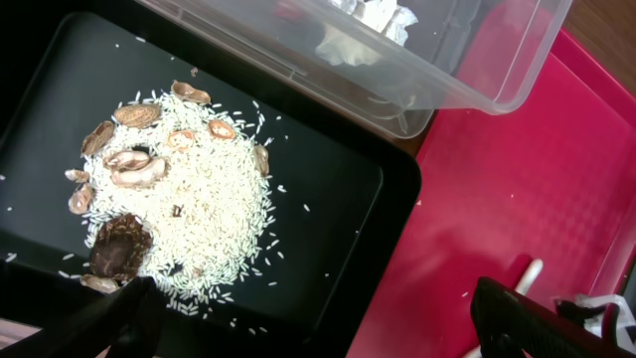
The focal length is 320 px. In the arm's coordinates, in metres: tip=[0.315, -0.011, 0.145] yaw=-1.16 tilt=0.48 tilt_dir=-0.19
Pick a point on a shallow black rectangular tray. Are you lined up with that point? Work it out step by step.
Shallow black rectangular tray: pixel (345, 174)
Where the gripper would land: (258, 211)
Gap right in the picture ≈ 0.069 m
Gap up in the picture ≈ 0.028 m
Picture right, in the arm's axes = (cos(yaw), sin(yaw)) = (cos(-1.16), sin(-1.16)) = (0.399, -0.917)
Picture up, in the arm's axes = (-sin(yaw), cos(yaw)) = (0.917, 0.399)
Move = gap right × picture right + gap up × picture up = 0.069 × (0.399, -0.917) + 0.028 × (0.917, 0.399) = (0.053, -0.052) m
Target = tip + move = (0.315, -0.011) + (0.053, -0.052) = (0.368, -0.063) m
Length of the move = √(0.053² + (-0.052)²) = 0.074 m
Lined up (within 0.02 m)? 0.074 ≥ 0.02, so no
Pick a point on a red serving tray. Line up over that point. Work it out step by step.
Red serving tray: pixel (529, 170)
Where the gripper would land: (258, 211)
Gap right in the picture ≈ 0.263 m
Gap up in the picture ≈ 0.031 m
Picture right, in the arm's axes = (cos(yaw), sin(yaw)) = (cos(-1.16), sin(-1.16)) = (0.399, -0.917)
Picture up, in the arm's axes = (-sin(yaw), cos(yaw)) = (0.917, 0.399)
Move = gap right × picture right + gap up × picture up = 0.263 × (0.399, -0.917) + 0.031 × (0.917, 0.399) = (0.133, -0.229) m
Target = tip + move = (0.315, -0.011) + (0.133, -0.229) = (0.448, -0.240) m
Length of the move = √(0.133² + (-0.229)²) = 0.265 m
Lined up already (within 0.02 m)? 0.265 ≥ 0.02, so no
